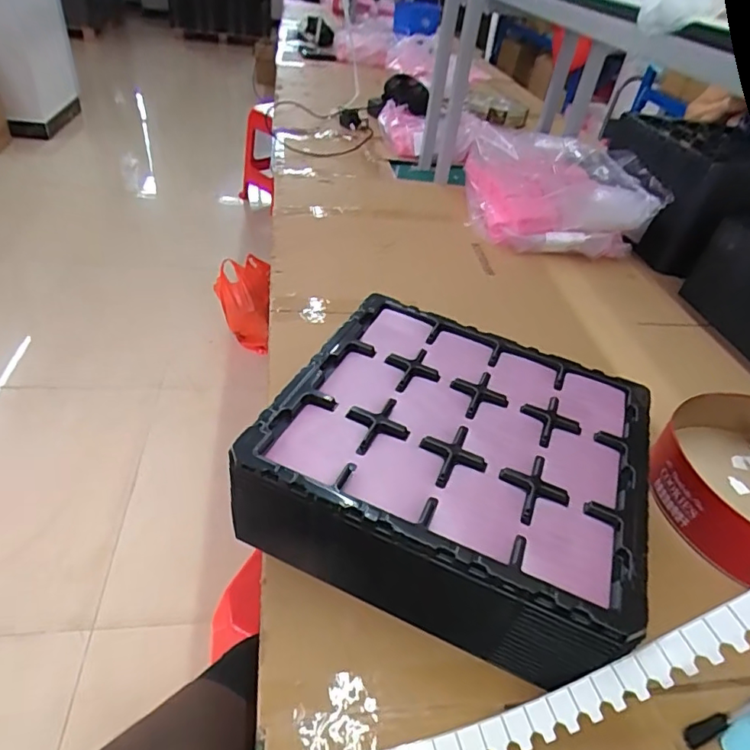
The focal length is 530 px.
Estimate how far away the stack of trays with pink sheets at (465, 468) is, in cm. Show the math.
Edges: (240, 433), (647, 626)
True span ≈ 49.8 cm
Span in pixels = √((647 - 240)² + (626 - 433)²) = 450 px
Distance = focal length × true span / span in pixels = 530 × 49.8 / 450 = 58.7 cm
